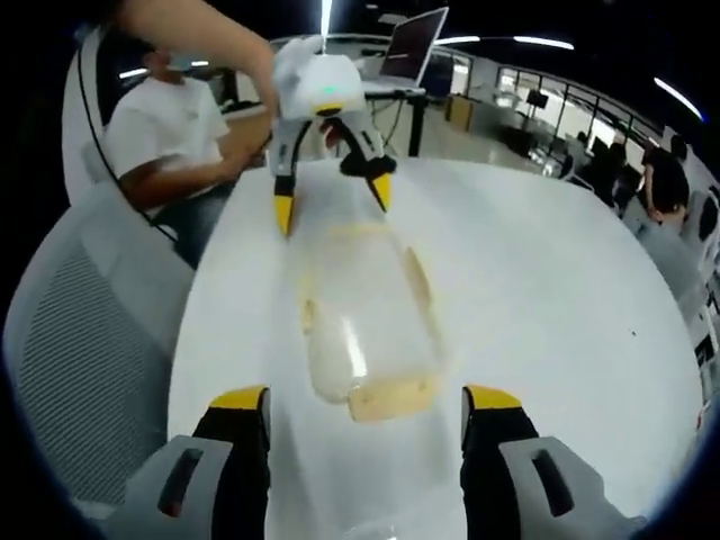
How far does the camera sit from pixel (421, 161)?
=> ~45.8 centimetres
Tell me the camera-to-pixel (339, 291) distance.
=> ~22.1 centimetres
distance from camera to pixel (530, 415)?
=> ~14.0 centimetres
